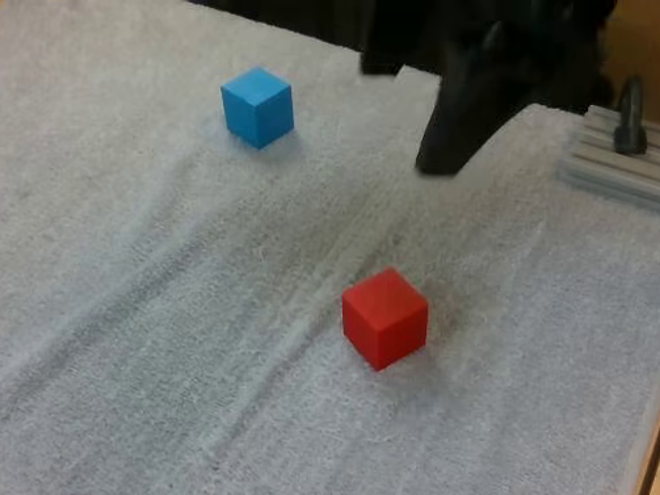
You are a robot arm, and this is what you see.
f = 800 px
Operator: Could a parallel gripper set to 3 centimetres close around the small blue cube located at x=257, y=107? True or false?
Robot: false
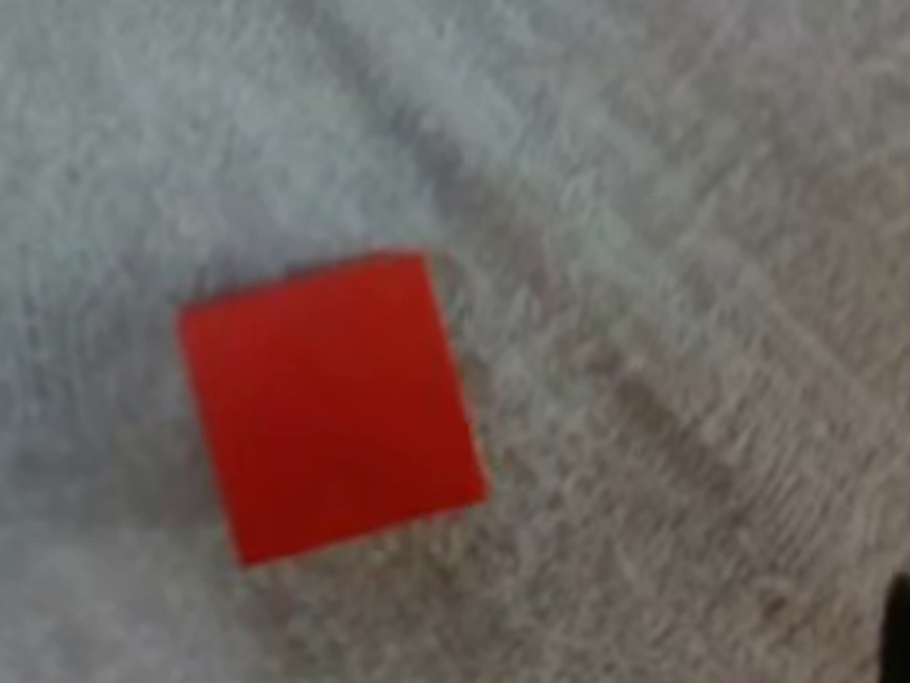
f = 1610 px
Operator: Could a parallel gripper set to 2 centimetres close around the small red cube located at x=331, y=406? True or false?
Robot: false
